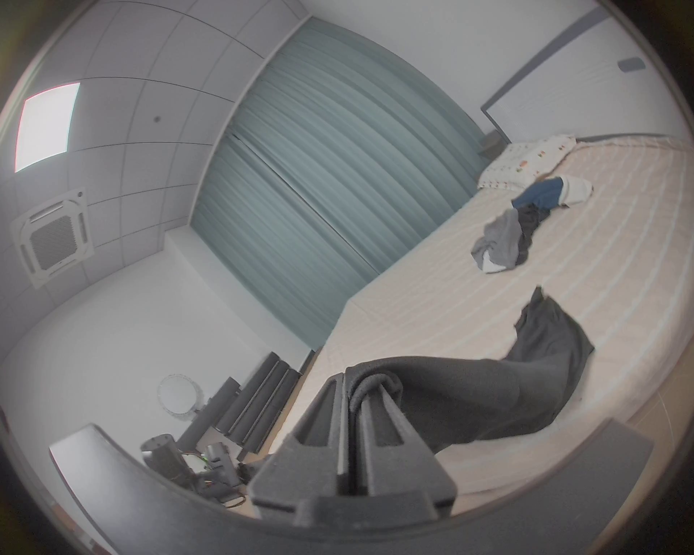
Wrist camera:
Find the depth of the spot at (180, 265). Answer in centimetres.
About 219.0 centimetres.
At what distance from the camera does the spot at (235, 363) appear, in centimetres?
About 214.1 centimetres.
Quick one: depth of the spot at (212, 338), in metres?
About 2.110 metres.
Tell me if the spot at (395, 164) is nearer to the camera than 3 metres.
Yes.
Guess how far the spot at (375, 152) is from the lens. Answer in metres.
About 1.494 metres.
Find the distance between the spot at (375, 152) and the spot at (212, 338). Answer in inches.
About 114.1 inches.
